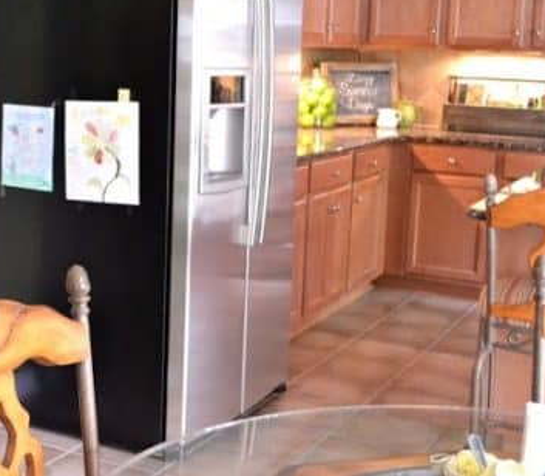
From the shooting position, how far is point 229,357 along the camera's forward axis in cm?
373

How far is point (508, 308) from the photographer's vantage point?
10.2ft

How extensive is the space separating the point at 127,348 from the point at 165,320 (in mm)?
193

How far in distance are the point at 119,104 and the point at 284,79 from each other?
0.80 meters

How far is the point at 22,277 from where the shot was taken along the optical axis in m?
3.69

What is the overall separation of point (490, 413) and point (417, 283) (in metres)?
3.82

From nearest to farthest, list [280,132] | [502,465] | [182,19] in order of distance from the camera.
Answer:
[502,465], [182,19], [280,132]

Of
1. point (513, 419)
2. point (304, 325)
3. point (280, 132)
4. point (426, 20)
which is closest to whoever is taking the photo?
point (513, 419)

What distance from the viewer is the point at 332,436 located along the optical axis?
7.13ft

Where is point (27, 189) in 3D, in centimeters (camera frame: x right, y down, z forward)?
(-88, -17, 362)

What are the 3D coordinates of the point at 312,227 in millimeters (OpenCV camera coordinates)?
(192, -49, 4886)

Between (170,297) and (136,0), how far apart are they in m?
0.99

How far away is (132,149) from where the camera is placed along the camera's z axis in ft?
11.1

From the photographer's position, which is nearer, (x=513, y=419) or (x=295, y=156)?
(x=513, y=419)

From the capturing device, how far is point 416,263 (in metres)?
5.95

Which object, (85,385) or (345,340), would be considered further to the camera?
(345,340)

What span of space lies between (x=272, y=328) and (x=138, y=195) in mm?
919

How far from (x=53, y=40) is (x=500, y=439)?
85.1 inches

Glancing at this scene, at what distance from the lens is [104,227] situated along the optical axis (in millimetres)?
3495

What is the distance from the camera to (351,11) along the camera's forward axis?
5.91m

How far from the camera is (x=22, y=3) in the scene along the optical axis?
3538mm

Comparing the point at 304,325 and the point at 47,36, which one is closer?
the point at 47,36

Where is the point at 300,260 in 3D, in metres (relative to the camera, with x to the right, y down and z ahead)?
(0.13, 0.10, 4.79)
